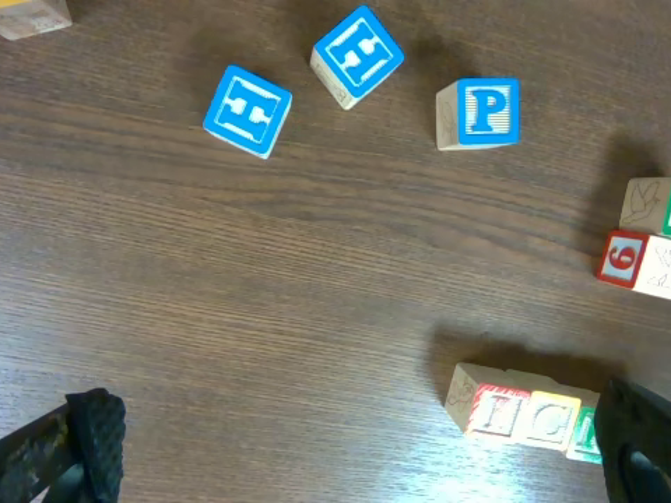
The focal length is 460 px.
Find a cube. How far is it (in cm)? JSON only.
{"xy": [355, 55], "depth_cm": 20.1}
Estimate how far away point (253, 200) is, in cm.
23.4
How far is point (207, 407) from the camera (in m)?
0.24
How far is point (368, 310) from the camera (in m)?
0.25
